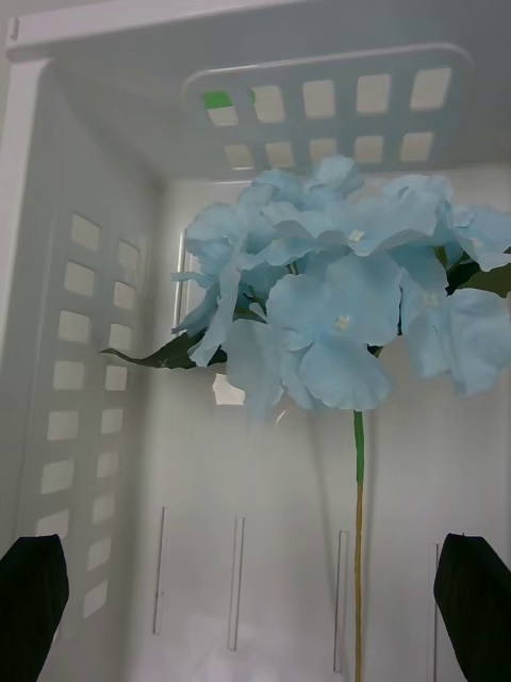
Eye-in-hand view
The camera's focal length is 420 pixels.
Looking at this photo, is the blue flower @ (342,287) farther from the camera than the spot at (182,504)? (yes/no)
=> No.
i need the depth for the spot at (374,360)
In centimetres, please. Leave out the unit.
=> 15.0
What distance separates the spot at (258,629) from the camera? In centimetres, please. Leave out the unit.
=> 23.8
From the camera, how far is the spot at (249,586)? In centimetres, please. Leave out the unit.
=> 24.2
